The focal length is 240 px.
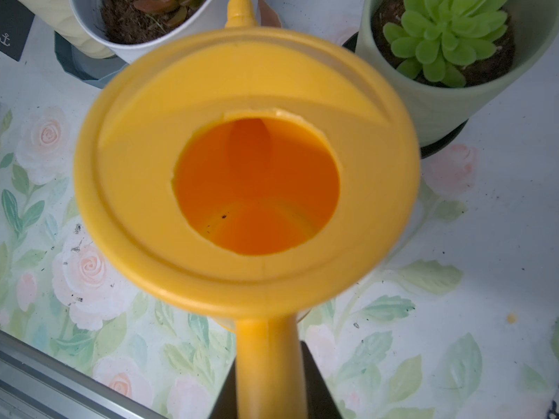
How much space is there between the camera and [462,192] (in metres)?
0.223

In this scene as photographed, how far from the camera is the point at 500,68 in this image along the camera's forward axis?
160 mm

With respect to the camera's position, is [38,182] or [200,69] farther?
[38,182]

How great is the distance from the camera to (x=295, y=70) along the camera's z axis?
69 mm

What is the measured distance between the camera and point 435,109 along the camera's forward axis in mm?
156

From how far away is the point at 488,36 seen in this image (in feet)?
0.492

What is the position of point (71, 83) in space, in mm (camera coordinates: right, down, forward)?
(-277, -155, 301)

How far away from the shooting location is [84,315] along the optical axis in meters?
0.262

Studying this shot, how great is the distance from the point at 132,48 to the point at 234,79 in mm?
126

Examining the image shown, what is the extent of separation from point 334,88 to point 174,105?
45 millimetres

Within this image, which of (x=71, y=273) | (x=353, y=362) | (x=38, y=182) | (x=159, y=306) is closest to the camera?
(x=353, y=362)

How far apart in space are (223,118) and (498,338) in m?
0.276

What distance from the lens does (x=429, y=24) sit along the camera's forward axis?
6.10 inches

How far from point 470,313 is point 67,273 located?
1.412ft

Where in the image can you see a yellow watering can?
[247, 175]

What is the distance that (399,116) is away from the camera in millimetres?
69

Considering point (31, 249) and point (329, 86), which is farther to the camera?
point (31, 249)

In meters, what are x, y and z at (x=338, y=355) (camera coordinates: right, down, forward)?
(0.055, 0.128, 0.221)
